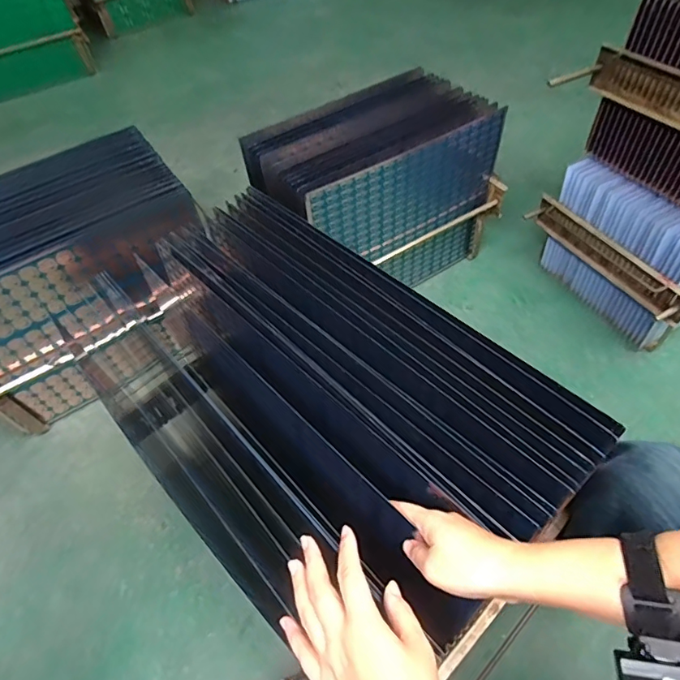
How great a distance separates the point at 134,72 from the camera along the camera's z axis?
222.6cm

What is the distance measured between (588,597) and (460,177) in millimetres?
947

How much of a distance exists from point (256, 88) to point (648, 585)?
213.0 cm

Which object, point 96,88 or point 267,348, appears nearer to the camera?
point 267,348

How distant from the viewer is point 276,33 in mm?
2258

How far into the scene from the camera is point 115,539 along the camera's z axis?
95.2cm

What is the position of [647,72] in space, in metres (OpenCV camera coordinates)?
(0.554, -0.482, 0.865)

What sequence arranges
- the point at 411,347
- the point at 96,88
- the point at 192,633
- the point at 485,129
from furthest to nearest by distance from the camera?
the point at 96,88, the point at 485,129, the point at 192,633, the point at 411,347

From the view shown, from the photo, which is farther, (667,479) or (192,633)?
(192,633)

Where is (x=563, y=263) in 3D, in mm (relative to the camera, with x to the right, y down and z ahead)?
(557, -191, 1194)

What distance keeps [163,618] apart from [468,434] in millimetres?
709

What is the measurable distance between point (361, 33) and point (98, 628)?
2312 mm

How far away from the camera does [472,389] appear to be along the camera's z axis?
0.497 m

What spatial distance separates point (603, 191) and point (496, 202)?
235mm

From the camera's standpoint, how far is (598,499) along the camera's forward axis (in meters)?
0.548

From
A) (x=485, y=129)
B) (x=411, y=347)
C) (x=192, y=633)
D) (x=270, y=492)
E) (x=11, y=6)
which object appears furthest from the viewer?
(x=11, y=6)

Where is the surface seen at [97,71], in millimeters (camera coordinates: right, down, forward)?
(-1116, -1239, 2210)

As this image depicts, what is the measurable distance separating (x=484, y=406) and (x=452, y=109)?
0.786 m

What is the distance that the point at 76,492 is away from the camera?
1.015 m

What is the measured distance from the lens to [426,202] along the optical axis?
1.066 m

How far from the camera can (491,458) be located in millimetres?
453

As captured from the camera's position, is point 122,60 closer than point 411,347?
No

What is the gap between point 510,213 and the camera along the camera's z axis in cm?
142.4
